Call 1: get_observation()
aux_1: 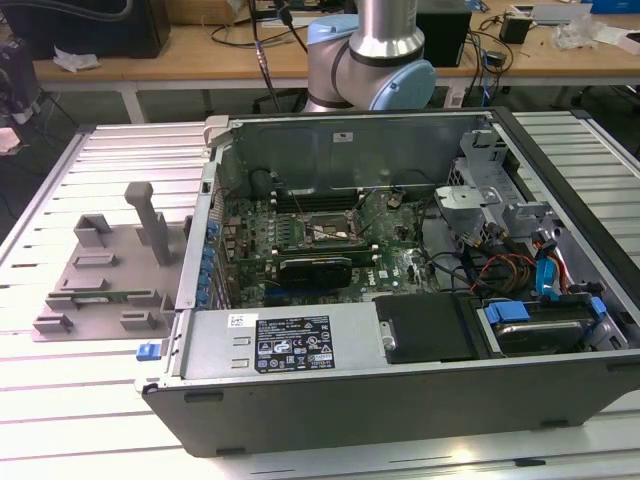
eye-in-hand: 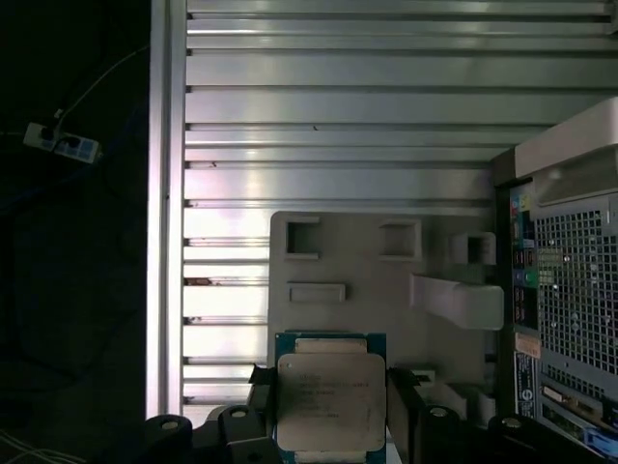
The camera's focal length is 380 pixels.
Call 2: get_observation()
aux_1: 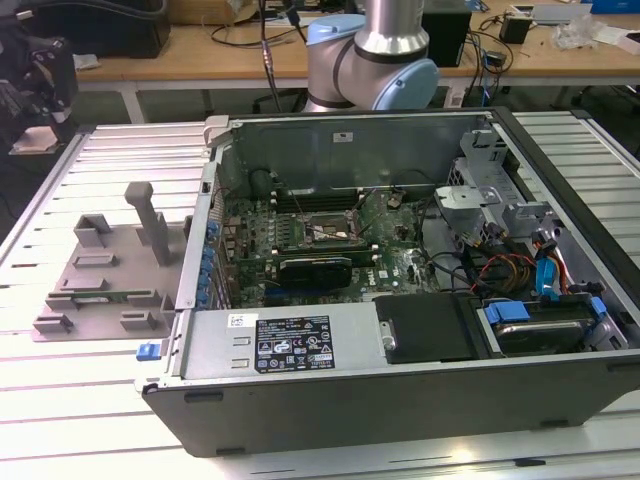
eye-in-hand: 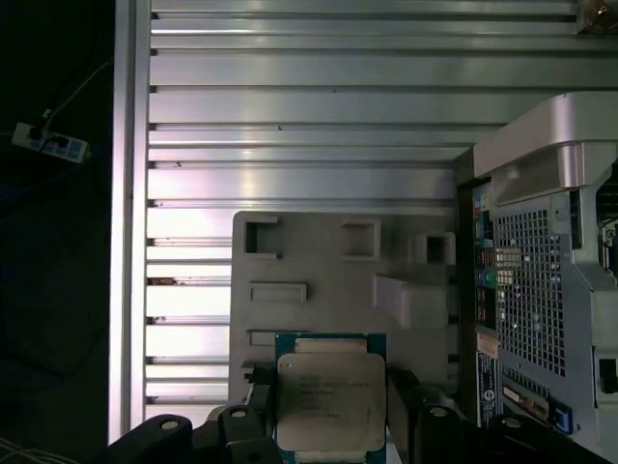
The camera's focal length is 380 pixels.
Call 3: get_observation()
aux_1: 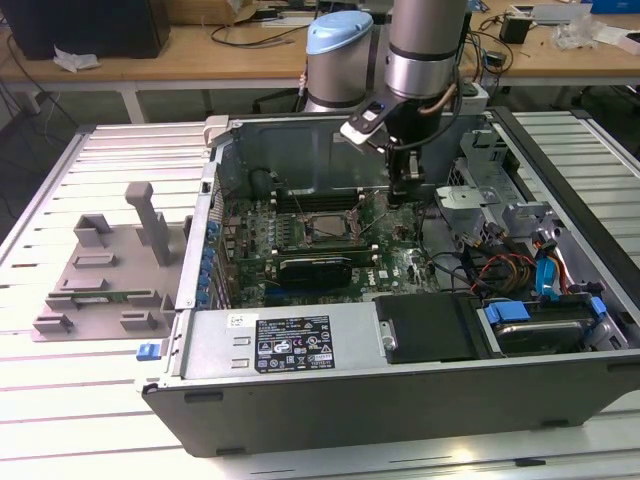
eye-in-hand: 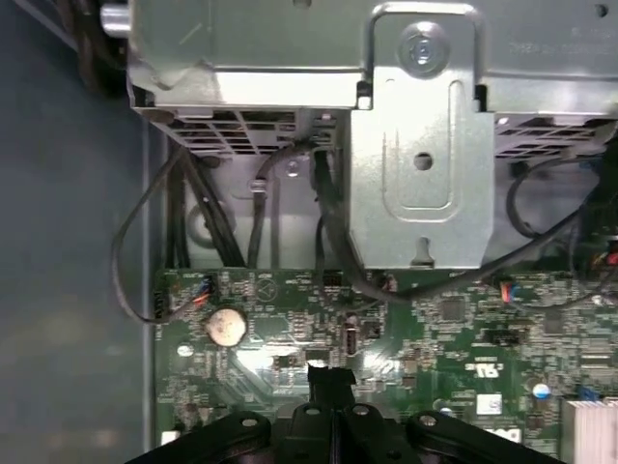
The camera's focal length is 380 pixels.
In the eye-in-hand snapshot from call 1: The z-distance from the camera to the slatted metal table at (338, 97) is 16 inches.
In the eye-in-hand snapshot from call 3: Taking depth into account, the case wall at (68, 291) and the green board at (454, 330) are 7 inches apart.
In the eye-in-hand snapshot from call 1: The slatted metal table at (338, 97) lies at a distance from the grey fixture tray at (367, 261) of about 7 inches.
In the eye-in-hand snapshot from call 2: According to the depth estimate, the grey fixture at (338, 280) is 15 inches from the camera.
